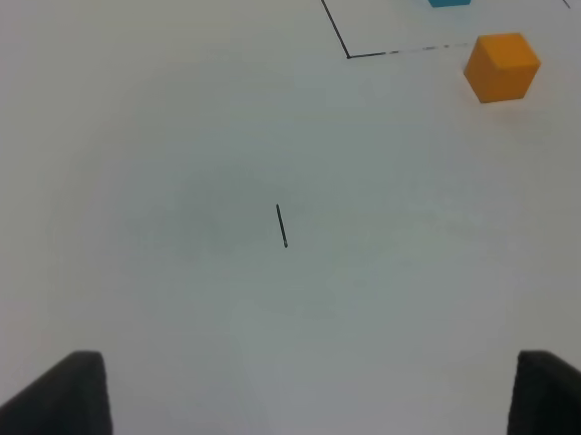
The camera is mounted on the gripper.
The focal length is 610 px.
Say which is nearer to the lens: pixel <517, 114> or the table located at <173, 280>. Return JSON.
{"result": "table located at <173, 280>"}

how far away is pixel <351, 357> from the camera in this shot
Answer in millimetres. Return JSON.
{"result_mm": 381}

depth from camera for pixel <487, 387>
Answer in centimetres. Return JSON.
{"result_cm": 37.5}

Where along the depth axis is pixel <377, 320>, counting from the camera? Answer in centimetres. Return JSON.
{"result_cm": 39.7}

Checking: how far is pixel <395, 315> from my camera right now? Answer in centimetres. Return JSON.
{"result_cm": 40.0}

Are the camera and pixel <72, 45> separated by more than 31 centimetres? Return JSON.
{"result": true}

